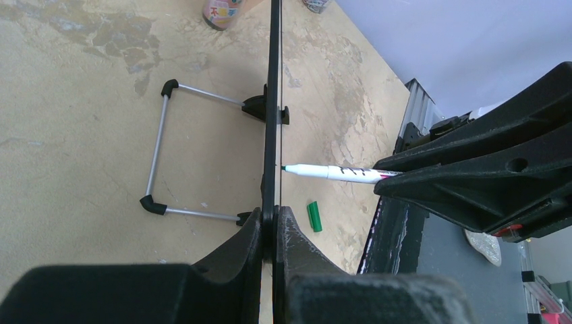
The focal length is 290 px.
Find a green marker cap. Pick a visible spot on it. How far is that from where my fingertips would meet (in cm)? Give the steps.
Where the fingertips would meet: pixel (275, 214), depth ≈ 14.8 cm
Green marker cap: pixel (312, 207), depth ≈ 40.2 cm
Ahead = object depth - fingertip depth = 40.2 - 14.8 = 25.4 cm
Right of the fingertips ≈ 3.9 cm
Down from the fingertips ≈ 3.4 cm
Distance = sqrt(ahead^2 + right^2 + down^2) = sqrt(25.4^2 + 3.9^2 + 3.4^2) = 25.9 cm
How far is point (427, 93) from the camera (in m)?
0.819
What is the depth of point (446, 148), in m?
0.186
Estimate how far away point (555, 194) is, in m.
0.156
